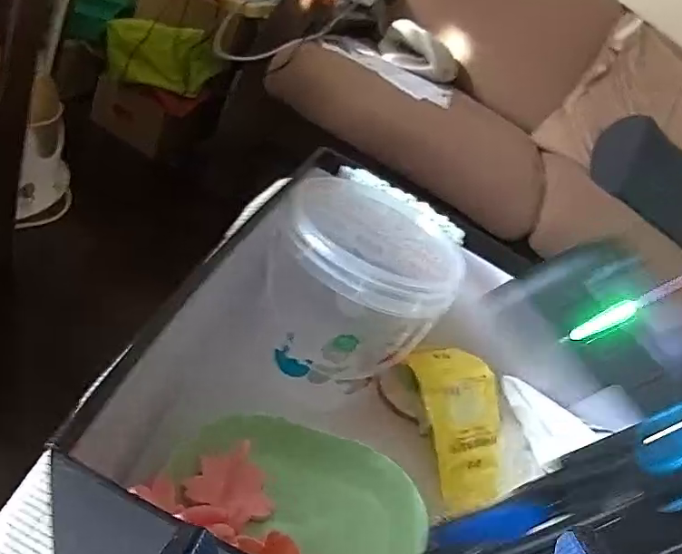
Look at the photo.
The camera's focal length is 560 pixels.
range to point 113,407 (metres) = 0.169
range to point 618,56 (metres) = 1.332
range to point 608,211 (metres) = 1.175
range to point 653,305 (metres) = 0.119
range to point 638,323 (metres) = 0.119
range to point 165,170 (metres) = 1.291
